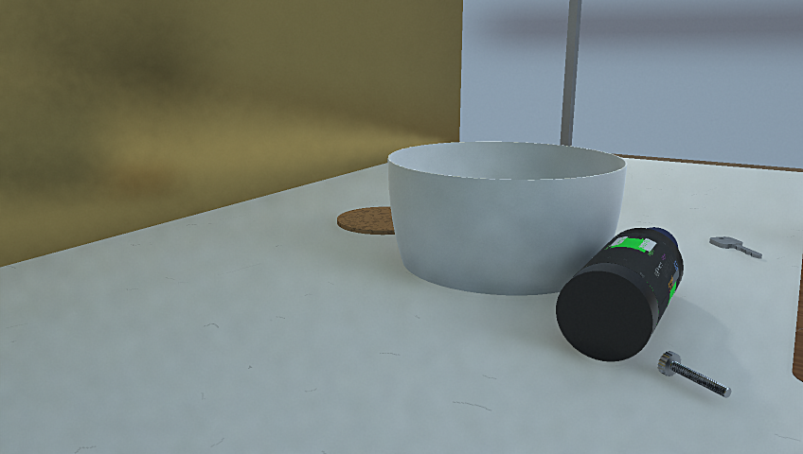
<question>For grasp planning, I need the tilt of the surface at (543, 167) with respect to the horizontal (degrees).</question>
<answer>87°</answer>
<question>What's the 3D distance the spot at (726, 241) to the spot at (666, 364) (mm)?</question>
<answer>263 mm</answer>
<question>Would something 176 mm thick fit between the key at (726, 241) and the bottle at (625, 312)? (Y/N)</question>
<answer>N</answer>
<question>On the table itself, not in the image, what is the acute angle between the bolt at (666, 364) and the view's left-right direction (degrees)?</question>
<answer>62°</answer>
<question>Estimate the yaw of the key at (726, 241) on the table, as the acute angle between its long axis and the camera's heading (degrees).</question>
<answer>12°</answer>
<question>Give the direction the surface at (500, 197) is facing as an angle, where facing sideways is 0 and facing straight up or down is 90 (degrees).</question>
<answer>1°</answer>
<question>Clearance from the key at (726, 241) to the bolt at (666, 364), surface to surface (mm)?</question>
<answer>227 mm</answer>
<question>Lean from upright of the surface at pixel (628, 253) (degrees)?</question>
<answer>84°</answer>
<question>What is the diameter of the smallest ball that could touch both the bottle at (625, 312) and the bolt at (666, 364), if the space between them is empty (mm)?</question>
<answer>9 mm</answer>
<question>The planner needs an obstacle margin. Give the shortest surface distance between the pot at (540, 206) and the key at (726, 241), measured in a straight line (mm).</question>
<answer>108 mm</answer>
